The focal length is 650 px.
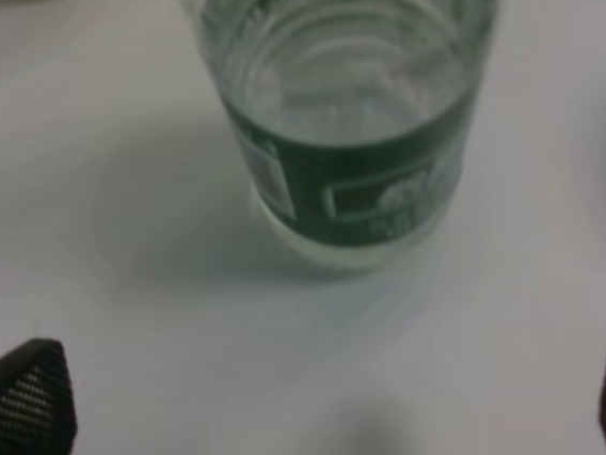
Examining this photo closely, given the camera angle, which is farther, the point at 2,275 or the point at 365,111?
the point at 2,275

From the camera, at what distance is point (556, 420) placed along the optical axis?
0.160m

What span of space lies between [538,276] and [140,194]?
116 mm

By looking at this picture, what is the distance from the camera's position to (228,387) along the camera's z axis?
16.9cm

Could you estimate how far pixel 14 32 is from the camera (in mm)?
229

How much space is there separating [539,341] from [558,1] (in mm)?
114

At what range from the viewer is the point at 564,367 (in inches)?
6.51

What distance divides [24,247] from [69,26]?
0.082 meters

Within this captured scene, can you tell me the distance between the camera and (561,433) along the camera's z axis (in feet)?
0.520

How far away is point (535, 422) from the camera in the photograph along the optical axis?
0.160 metres

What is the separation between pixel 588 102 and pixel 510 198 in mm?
41

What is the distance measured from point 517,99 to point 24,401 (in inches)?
6.28

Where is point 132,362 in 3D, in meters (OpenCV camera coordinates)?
(-0.046, 0.036, 0.174)

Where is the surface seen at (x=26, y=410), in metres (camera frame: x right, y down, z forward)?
(-0.045, 0.030, 0.105)

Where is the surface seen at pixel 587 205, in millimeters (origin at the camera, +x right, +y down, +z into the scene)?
(80, -6, 184)

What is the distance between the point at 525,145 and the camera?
0.191 m

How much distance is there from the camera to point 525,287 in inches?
6.87

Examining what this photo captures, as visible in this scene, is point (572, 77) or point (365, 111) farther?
point (572, 77)

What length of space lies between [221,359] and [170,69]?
98 mm

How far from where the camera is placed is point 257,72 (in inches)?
5.56
